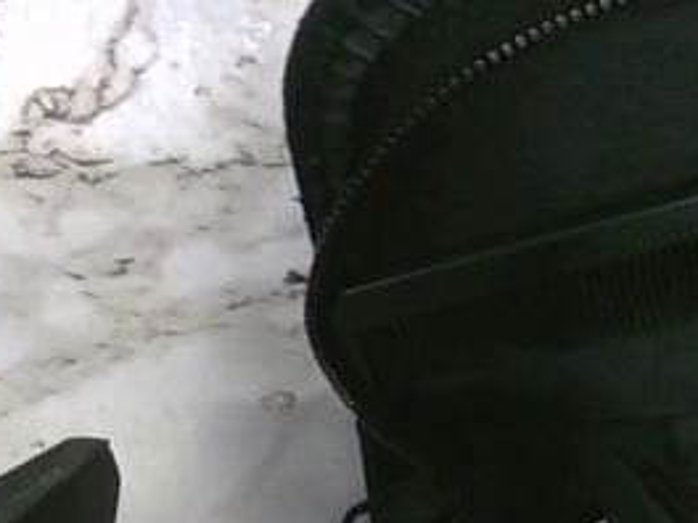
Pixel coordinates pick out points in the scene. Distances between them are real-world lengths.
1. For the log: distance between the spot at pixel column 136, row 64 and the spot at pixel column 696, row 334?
3.9 inches
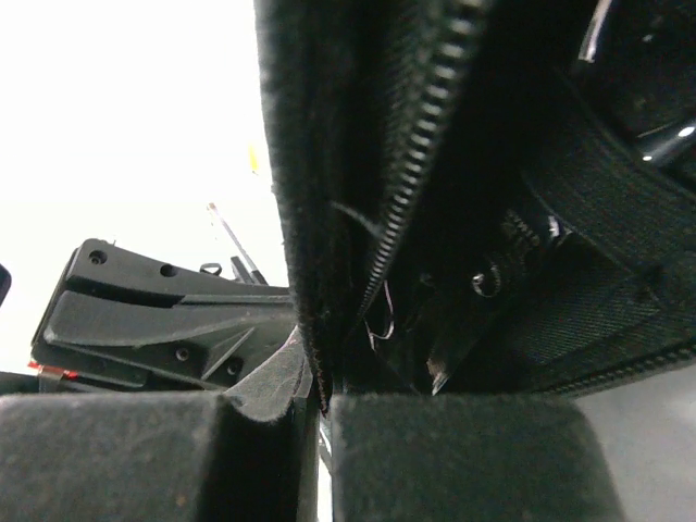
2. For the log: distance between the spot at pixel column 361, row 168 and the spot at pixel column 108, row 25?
25.7 inches
